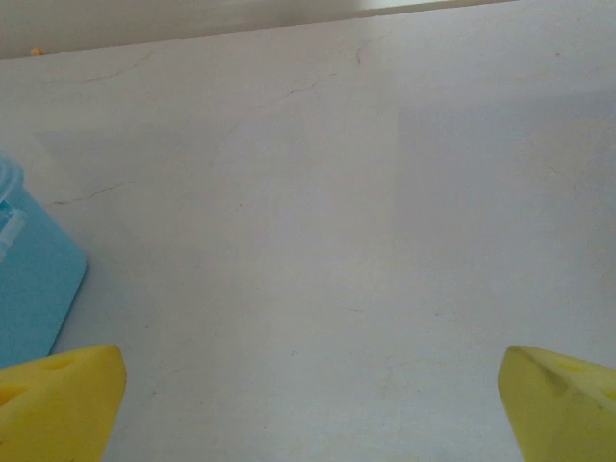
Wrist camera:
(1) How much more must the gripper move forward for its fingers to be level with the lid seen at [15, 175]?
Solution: 9.5 cm
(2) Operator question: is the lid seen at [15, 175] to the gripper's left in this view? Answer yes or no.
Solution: yes
